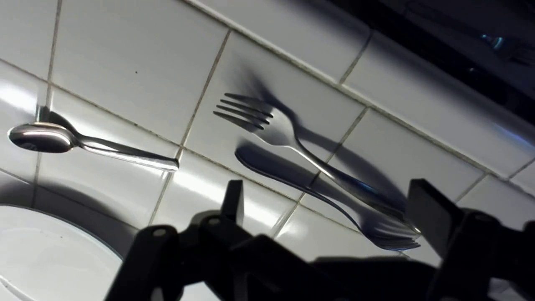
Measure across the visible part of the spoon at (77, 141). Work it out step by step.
Actual size ≈ 12.2 cm
Edge pixels: (9, 131), (158, 154)
Size in the image = √((158 − 9)² + (154 − 131)²) = 151 px
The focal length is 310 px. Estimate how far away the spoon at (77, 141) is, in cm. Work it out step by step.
Distance = focal length × actual size ÷ size in the image = 310 × 12.2 ÷ 151 = 25.0 cm
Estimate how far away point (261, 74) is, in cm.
21.8
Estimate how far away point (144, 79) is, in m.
0.23
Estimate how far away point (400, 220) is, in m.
0.26
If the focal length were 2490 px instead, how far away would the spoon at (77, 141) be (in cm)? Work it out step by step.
Distance = focal length × actual size ÷ size in the image = 2490 × 12.2 ÷ 151 = 201.2 cm
